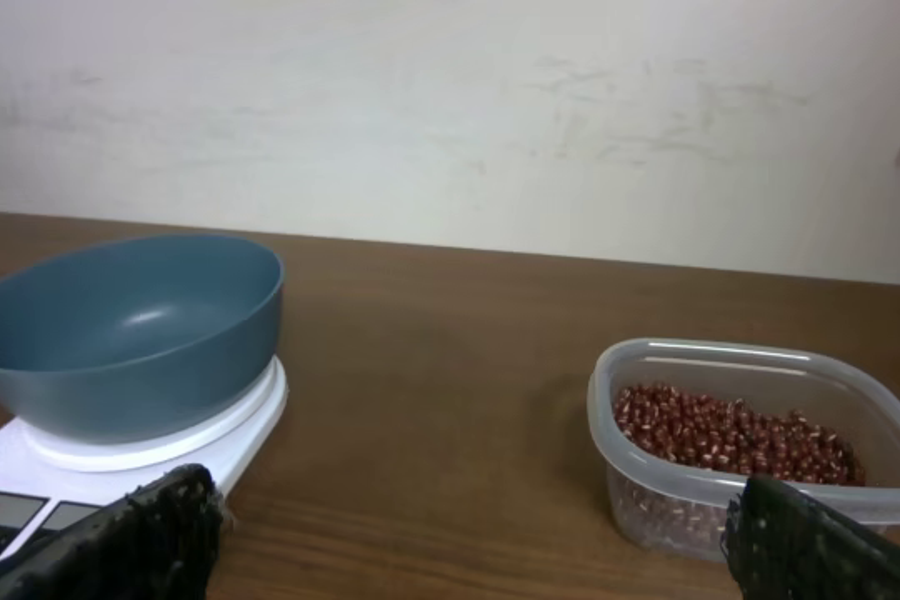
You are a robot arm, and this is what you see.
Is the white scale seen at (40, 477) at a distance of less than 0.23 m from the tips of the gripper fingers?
nope
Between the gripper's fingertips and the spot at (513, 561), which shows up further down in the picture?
the spot at (513, 561)
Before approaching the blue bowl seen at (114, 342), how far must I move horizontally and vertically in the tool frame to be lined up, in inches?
10.0 in to the left and 4.3 in down
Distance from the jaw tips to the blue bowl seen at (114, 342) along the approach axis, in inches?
9.8 in
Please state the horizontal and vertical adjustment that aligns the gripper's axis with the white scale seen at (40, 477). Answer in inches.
9.5 in to the left and 5.5 in down
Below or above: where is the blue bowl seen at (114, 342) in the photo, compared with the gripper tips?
above
